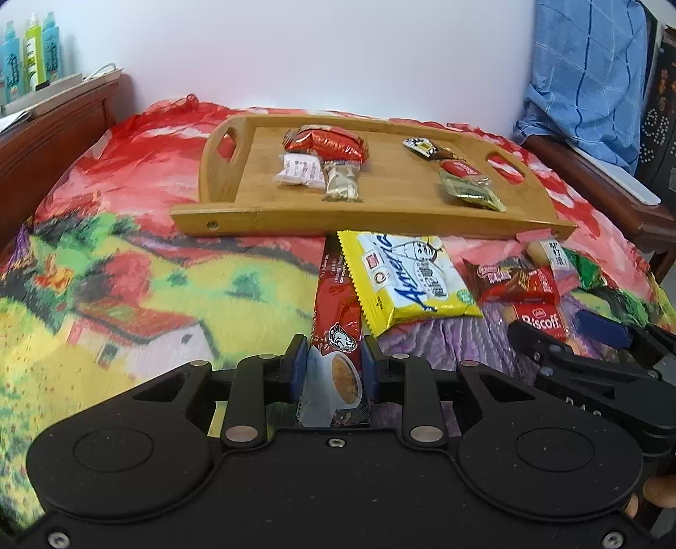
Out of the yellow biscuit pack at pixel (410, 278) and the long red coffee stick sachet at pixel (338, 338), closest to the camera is the long red coffee stick sachet.
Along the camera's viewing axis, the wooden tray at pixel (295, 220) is 22.2 cm out.
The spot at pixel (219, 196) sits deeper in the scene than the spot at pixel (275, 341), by 5.8 cm.
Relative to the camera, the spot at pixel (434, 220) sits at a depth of 23.7 cm.
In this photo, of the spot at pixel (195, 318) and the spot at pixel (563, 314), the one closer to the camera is the spot at pixel (195, 318).
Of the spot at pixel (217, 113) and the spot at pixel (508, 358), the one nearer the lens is the spot at pixel (508, 358).
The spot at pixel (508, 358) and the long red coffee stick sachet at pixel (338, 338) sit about 11.1 cm from each other.
